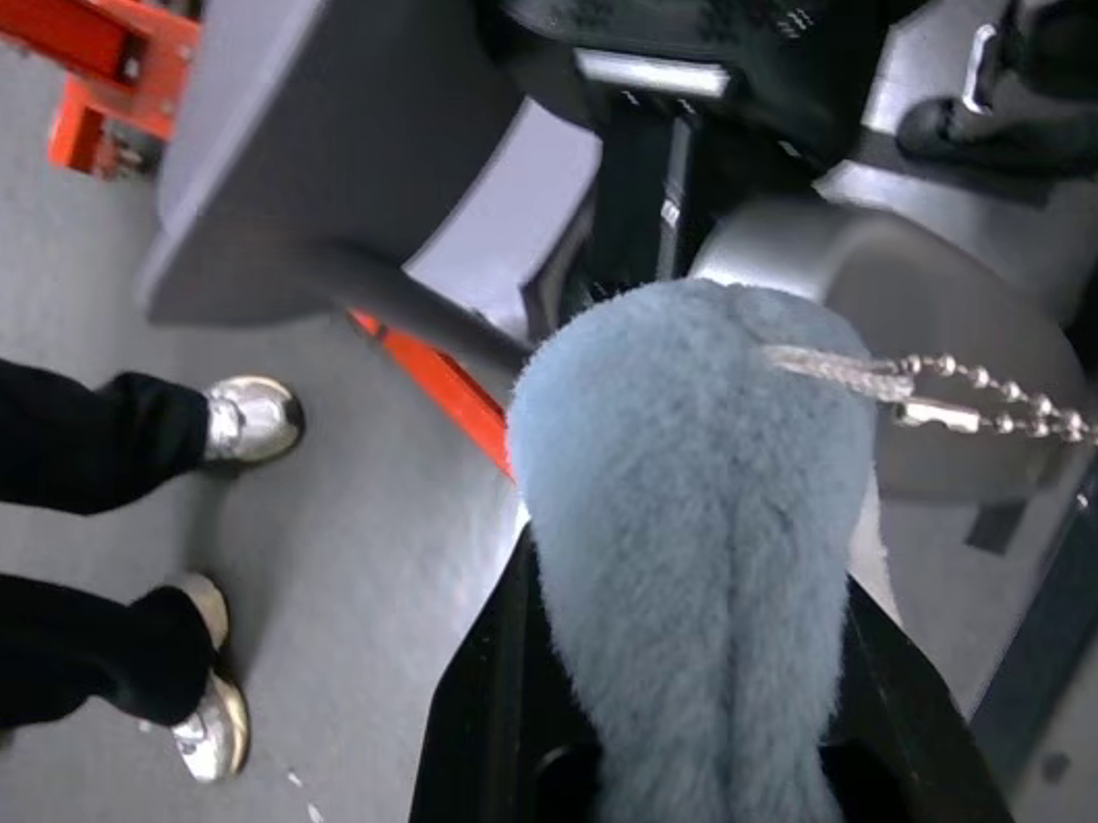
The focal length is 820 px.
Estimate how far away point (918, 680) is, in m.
0.07
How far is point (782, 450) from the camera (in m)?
0.07
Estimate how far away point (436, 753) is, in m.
0.06
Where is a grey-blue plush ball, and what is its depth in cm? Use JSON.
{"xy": [686, 575], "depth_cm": 6.5}
